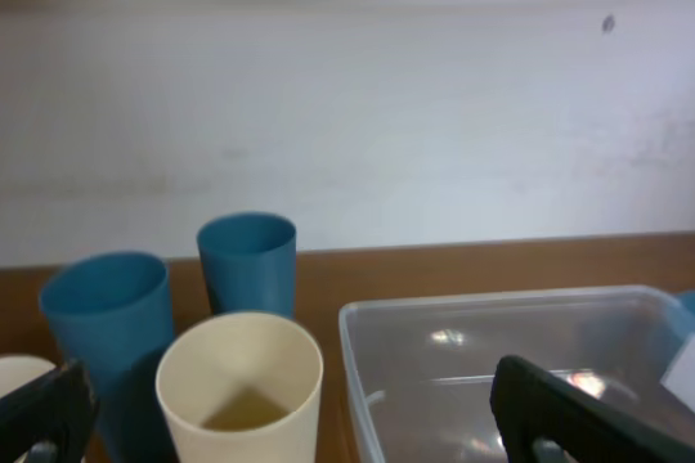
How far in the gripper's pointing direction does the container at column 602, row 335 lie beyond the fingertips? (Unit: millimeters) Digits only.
258
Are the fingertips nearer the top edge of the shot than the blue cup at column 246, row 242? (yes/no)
No
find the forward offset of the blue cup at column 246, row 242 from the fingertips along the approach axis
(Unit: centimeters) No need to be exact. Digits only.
30
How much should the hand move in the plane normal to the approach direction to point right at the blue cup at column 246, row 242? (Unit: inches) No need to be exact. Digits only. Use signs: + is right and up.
(-2, -5)
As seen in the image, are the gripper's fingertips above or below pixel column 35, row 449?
Above
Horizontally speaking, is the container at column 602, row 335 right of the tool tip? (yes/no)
Yes
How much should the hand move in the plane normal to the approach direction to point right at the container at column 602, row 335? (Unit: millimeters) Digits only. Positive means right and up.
(308, -204)
